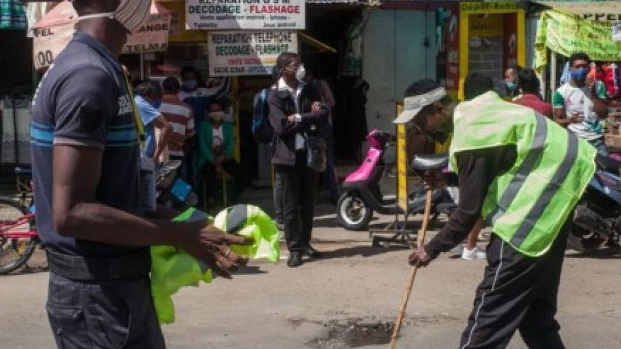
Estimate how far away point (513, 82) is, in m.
12.40
